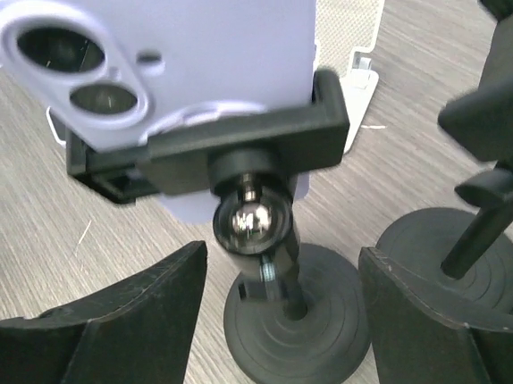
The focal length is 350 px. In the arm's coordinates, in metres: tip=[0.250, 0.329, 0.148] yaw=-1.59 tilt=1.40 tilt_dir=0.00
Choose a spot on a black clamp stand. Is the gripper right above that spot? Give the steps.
Black clamp stand: at (297, 332)
Where the gripper would land: (280, 256)
Error right in the image ≈ -0.007 m (measured parallel to the ground, though from here the point appears right of the landing spot)
Error up in the image ≈ -0.009 m
Image right, in the arm's axes = (cos(yaw), sin(yaw)) = (cos(-1.59), sin(-1.59)) = (-0.019, -1.000)
Image up, in the arm's axes = (-sin(yaw), cos(yaw)) = (1.000, -0.019)
Move = error right × image right + error up × image up = -0.007 × (-0.019, -1.000) + (-0.009) × (1.000, -0.019) = (-0.009, 0.007) m
New position = tip + move = (0.250, 0.329) + (-0.009, 0.007) = (0.241, 0.336) m
Length of the move = √((-0.009)² + 0.007²) = 0.011 m
Lined up (within 0.02 m)? 0.011 < 0.02, so yes
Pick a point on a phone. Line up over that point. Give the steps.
Phone: at (128, 70)
Where the gripper would land: (280, 256)
Error right in the image ≈ -0.025 m
Error up in the image ≈ 0.015 m
Image right, in the arm's axes = (cos(yaw), sin(yaw)) = (cos(-1.59), sin(-1.59)) = (-0.019, -1.000)
Image up, in the arm's axes = (-sin(yaw), cos(yaw)) = (1.000, -0.019)
Move = error right × image right + error up × image up = -0.025 × (-0.019, -1.000) + 0.015 × (1.000, -0.019) = (0.015, 0.025) m
New position = tip + move = (0.250, 0.329) + (0.015, 0.025) = (0.265, 0.354) m
Length of the move = √(0.015² + 0.025²) = 0.029 m
Lined up to begin with (within 0.02 m)? 0.029 ≥ 0.02, so no
